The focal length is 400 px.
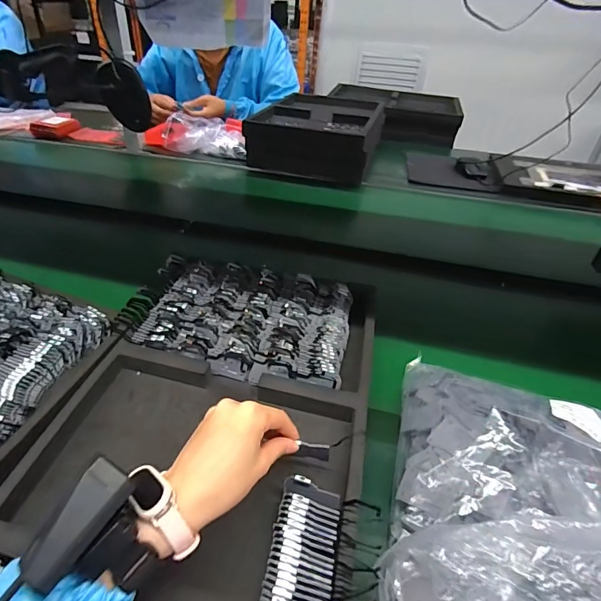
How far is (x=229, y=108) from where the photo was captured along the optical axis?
1.24 meters

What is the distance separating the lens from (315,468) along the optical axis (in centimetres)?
39.8

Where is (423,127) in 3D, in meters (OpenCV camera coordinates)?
(0.382, -0.547, 1.296)

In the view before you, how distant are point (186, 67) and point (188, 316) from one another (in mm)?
1208

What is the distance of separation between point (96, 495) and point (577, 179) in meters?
1.17

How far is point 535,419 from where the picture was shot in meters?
0.36

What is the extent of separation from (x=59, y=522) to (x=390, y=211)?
36.33 inches

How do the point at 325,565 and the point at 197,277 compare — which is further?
the point at 197,277

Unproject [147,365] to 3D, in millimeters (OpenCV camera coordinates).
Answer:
(-178, 74, 453)

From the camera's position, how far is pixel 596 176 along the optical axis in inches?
40.90

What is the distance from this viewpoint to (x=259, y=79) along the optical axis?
132.4 cm

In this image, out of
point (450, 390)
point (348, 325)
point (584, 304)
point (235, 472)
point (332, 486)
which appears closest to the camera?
point (235, 472)

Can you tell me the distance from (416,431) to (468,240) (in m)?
0.62

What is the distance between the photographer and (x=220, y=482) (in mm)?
282

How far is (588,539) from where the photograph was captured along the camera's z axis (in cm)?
25.8

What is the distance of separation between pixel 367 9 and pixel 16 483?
9.274 feet

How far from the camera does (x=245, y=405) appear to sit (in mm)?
307

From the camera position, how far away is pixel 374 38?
96.69 inches

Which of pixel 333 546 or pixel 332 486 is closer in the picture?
pixel 333 546

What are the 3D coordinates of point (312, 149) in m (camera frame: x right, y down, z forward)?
(0.026, -0.365, 0.975)

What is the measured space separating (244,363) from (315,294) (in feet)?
0.51

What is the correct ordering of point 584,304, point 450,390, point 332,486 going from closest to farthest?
1. point 332,486
2. point 450,390
3. point 584,304

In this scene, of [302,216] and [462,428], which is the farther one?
[302,216]
